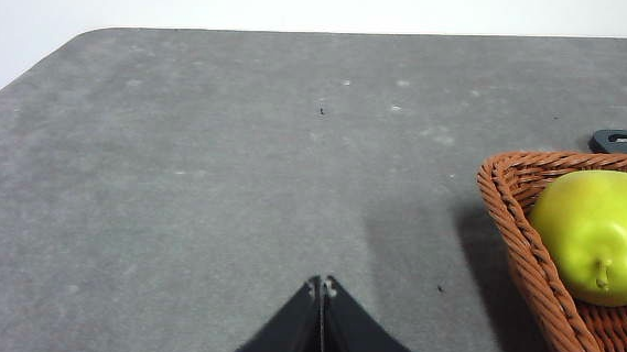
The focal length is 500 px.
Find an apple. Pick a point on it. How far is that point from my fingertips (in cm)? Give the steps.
Where the fingertips would meet: pixel (322, 292), depth ~ 13.3 cm
Apple: pixel (598, 219), depth ~ 23.5 cm
Forward = object depth - fingertip depth = 23.5 - 13.3 = 10.2 cm
Right of the fingertips ~ 12.9 cm
Down from the fingertips ~ -1.4 cm
Distance = sqrt(forward**2 + right**2 + down**2) = sqrt(10.2**2 + 12.9**2 + (-1.4)**2) = 16.5 cm
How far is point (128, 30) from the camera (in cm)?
71.6
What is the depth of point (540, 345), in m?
0.27
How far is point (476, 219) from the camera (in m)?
0.36
